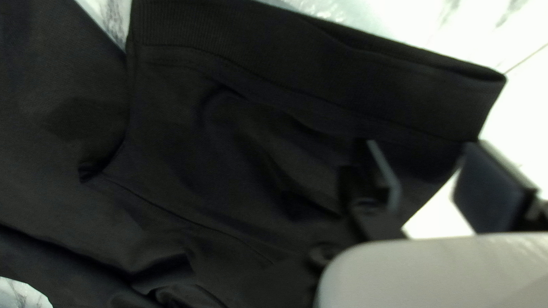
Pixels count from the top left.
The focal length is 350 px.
Which is nearest the camera out of the surface at (x=432, y=36) and the surface at (x=61, y=294)?
surface at (x=432, y=36)
Relative to the camera, is the surface at (x=526, y=73) nearer than the surface at (x=116, y=291)?
Yes.
Tell me the distance between the camera and the surface at (x=492, y=45). In millimeters, please. Just the number.
137
What's the range from the camera to the surface at (x=49, y=1)? In millimeters, please. Just the number.
158
What depth would a depth sensor at the camera report for the surface at (x=489, y=87)? In millimeters, please. Just the number.
140
Please determine how far apart the surface at (x=116, y=291) and the surface at (x=49, y=1) are. In millimeters, please. Just the number.
235
What's the straight distance from the surface at (x=61, y=294) over to the surface at (x=489, y=87)? In millimeters, please. Just the number.
375
